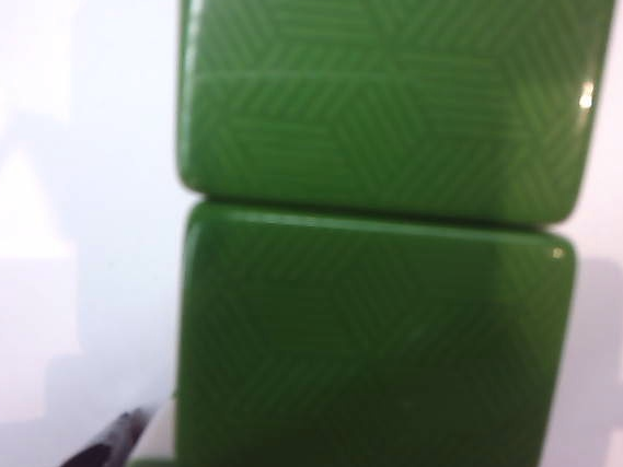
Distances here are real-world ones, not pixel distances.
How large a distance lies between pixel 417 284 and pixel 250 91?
0.084 feet

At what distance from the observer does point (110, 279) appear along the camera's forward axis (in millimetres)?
98

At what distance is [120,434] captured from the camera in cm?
9.1

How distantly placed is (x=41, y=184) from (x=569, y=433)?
4.61 inches

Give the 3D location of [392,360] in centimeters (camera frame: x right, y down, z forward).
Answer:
(0.9, 1.4, 5.3)

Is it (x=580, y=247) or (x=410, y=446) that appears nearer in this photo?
(x=410, y=446)

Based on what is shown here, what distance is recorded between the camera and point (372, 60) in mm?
47

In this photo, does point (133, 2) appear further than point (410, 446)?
Yes

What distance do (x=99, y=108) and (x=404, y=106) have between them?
0.215ft

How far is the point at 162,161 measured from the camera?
94mm

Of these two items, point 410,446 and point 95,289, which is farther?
point 95,289

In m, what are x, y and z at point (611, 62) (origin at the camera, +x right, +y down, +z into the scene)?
(0.055, -0.031, 0.090)

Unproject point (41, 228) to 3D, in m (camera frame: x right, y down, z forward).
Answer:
(-0.051, -0.001, 0.096)

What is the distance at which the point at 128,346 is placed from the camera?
0.10 meters

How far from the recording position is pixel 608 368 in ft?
0.33

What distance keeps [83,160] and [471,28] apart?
74 mm

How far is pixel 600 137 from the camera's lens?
93 millimetres

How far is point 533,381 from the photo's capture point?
54mm

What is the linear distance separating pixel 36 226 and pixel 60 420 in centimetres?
4.0

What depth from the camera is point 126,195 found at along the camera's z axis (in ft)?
0.31
